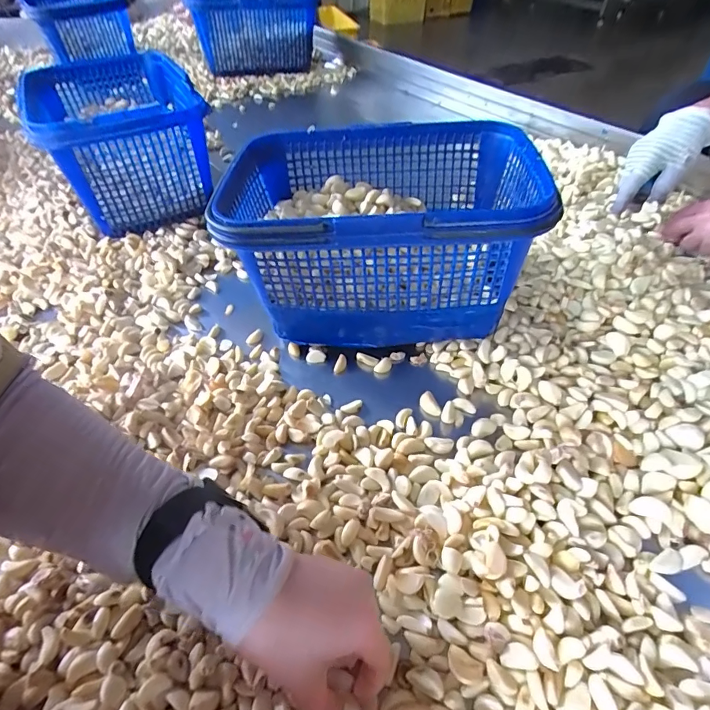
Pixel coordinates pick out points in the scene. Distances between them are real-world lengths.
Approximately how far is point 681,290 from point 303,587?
529 millimetres

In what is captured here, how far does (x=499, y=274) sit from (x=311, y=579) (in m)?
0.324

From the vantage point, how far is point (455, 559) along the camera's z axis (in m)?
0.355

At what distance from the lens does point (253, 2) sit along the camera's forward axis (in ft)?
3.619

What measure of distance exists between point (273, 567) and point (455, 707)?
0.157 m

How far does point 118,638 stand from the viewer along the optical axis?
32.8 centimetres

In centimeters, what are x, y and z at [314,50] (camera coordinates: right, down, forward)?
(-12.2, -91.0, 134.3)

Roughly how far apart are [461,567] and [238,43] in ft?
4.413

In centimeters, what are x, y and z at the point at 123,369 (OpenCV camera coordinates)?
(-27.1, 1.7, 52.6)

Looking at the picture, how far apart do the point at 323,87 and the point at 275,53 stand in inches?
5.76

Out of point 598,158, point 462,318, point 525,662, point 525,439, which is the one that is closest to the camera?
point 525,662

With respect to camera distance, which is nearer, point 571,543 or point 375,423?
point 571,543

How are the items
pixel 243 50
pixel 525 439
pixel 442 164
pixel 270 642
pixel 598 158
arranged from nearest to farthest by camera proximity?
pixel 270 642
pixel 525 439
pixel 442 164
pixel 598 158
pixel 243 50

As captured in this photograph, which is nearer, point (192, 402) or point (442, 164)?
point (192, 402)

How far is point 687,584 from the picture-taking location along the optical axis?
0.368m

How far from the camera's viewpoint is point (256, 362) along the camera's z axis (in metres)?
0.533

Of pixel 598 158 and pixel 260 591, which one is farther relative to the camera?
pixel 598 158

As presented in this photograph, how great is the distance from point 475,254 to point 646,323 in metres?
0.233

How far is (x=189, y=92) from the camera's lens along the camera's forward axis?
0.682m

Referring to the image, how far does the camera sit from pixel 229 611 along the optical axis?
0.258 metres

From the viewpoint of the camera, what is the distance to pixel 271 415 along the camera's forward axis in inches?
18.89

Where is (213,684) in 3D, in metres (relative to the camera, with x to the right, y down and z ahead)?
(-0.097, 0.226, 0.309)

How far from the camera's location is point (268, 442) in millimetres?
458
